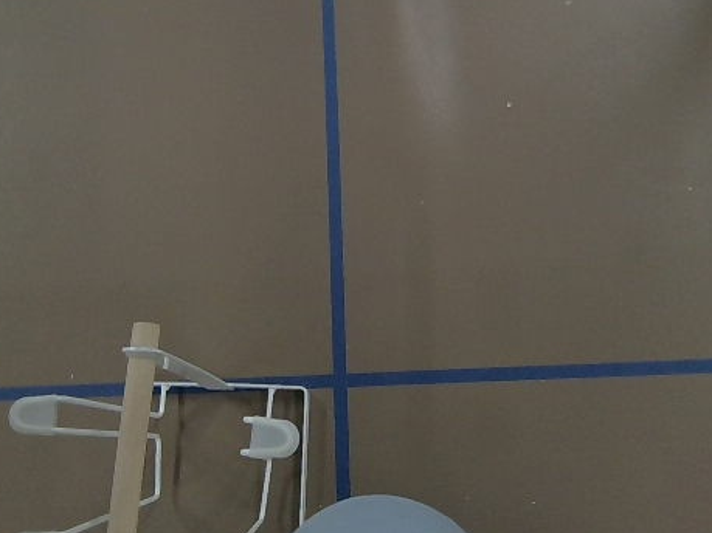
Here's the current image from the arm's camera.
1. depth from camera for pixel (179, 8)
0.619 m.
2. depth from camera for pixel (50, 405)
0.373 m.
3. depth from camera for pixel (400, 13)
0.603 m.
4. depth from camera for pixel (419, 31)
0.597 m.
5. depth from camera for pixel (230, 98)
0.593 m.
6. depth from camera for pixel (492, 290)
0.534 m.
